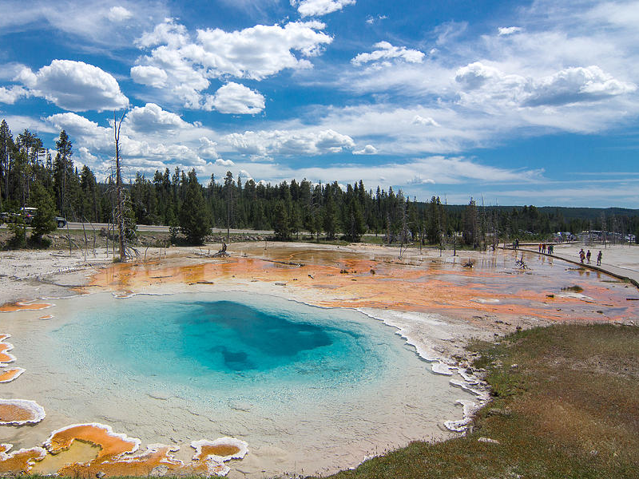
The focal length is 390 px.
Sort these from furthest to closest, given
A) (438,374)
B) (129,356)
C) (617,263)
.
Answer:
(617,263)
(129,356)
(438,374)

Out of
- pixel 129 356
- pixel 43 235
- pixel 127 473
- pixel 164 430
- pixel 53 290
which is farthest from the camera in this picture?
pixel 43 235

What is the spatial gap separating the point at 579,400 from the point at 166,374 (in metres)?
10.4

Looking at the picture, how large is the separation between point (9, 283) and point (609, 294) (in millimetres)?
36520

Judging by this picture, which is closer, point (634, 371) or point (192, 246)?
point (634, 371)

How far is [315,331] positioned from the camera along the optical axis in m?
15.7

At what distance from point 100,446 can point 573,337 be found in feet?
43.5

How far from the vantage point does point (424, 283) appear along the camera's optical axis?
28.2 meters

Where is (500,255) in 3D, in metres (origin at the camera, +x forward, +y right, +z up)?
(62.69, 29.49, -2.56)

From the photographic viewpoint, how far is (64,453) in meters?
6.98

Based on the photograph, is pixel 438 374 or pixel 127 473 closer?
pixel 127 473

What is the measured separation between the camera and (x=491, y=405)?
861 cm

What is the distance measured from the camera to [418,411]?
8680 mm

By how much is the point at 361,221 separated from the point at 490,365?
6596 cm

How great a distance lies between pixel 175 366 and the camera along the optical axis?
1214 centimetres

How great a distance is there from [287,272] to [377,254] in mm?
25483

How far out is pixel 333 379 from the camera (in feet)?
36.2

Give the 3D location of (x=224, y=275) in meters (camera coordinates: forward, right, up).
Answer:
(29.12, -7.19, -2.69)

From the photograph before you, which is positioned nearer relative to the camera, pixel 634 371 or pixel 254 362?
pixel 634 371

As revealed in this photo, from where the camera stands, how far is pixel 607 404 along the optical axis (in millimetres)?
7619

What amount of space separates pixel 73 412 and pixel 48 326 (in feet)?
26.3

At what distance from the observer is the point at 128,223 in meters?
37.6

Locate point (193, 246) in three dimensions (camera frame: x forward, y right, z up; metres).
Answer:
(55.27, -17.97, -0.99)
